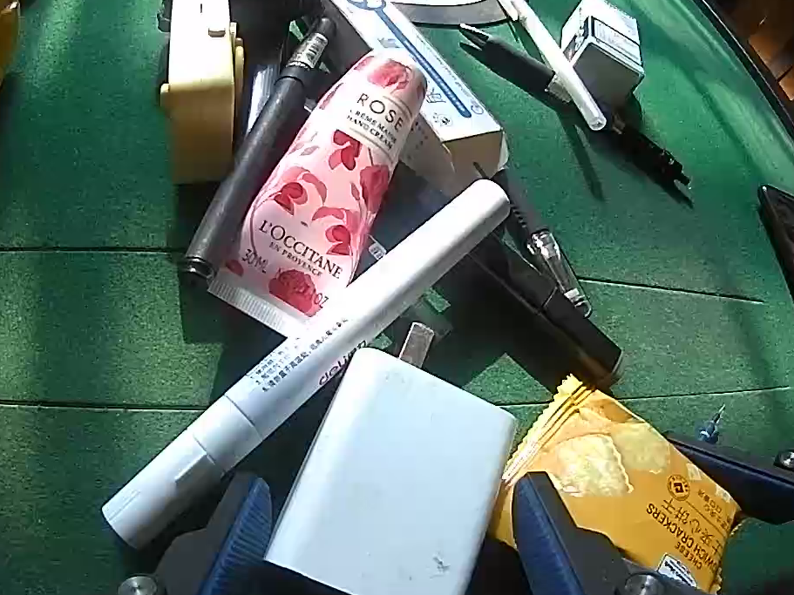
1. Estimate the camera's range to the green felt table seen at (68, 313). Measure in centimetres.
11.6cm.
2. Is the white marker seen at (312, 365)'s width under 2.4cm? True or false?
True.
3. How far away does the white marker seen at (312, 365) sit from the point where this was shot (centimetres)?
10.9cm.
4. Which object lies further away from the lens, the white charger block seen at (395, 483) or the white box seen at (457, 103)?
The white box.
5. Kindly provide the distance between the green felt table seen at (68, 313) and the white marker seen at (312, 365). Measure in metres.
0.065m.
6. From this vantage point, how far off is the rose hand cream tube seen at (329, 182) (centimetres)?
11.6cm.
